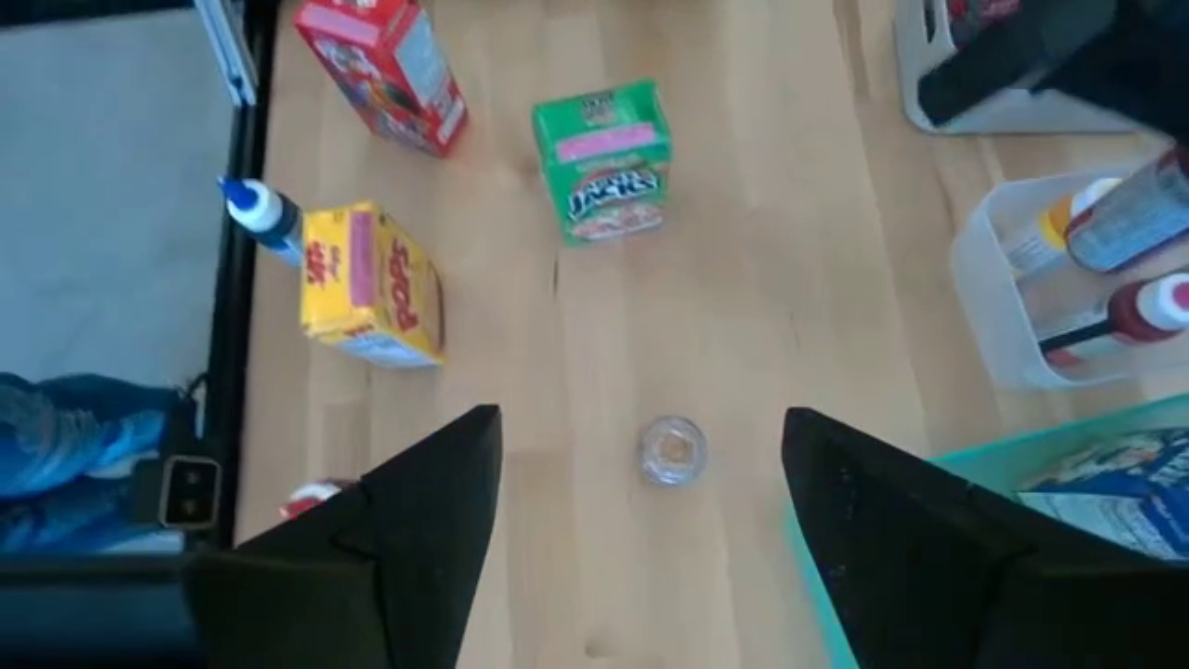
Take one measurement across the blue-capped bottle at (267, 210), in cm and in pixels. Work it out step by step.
Physical size ~ 3.1 cm
Edges: (251, 235), (279, 193)
Size in pixels = sqrt((279 - 251)**2 + (235 - 193)**2) = 50 px
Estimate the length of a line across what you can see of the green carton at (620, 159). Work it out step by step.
Physical size ~ 7.4 cm
Edges: (543, 177), (670, 149)
Size in pixels = sqrt((670 - 543)**2 + (177 - 149)**2) = 130 px
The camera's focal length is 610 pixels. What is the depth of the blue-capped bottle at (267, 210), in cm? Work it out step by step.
Depth = focal length * physical size / size in pixels = 610 * 3.1 / 50 = 37.8 cm
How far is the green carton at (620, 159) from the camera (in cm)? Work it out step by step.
Depth = focal length * physical size / size in pixels = 610 * 7.4 / 130 = 34.7 cm
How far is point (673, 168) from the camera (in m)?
0.458
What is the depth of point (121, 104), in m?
1.478
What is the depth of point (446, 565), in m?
0.078
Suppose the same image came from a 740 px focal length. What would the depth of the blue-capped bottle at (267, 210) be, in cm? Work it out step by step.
Depth = focal length * physical size / size in pixels = 740 * 3.1 / 50 = 45.9 cm
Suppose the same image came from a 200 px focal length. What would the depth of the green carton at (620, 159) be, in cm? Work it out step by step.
Depth = focal length * physical size / size in pixels = 200 * 7.4 / 130 = 11.4 cm
